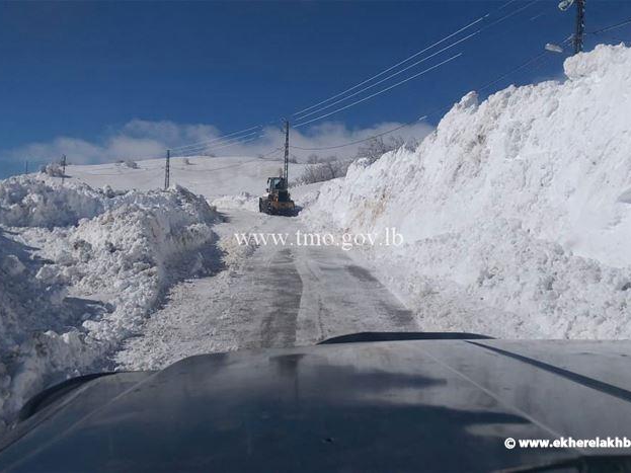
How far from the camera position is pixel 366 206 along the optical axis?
27378 mm

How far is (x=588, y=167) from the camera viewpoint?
11735mm

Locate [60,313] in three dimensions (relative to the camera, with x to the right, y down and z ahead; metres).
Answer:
(-3.87, 1.17, 8.56)

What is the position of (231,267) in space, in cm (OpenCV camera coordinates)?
(-225, 84, 1512)

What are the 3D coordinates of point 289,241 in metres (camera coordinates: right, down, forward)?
(-1.08, 0.21, 23.13)

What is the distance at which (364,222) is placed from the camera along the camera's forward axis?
26254 millimetres

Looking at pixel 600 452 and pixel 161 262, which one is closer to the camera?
pixel 600 452

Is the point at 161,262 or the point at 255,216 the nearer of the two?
the point at 161,262

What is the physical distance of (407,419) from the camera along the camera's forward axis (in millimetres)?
2147

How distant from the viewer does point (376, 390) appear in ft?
8.60

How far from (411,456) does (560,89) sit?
609 inches

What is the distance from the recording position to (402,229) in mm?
20249

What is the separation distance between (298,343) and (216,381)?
5144 millimetres

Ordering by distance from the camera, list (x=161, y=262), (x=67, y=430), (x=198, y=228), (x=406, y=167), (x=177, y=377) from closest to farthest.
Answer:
(x=67, y=430), (x=177, y=377), (x=161, y=262), (x=198, y=228), (x=406, y=167)

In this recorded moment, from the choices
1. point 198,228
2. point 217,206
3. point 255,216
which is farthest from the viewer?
point 217,206

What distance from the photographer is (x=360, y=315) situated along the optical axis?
32.8 ft

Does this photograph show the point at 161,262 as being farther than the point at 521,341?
Yes

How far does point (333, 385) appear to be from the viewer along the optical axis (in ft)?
8.99

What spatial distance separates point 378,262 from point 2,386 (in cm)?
1314

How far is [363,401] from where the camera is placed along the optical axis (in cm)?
241

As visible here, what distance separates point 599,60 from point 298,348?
1348 centimetres

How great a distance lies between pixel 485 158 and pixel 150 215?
10104mm

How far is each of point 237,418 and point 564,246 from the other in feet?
33.2
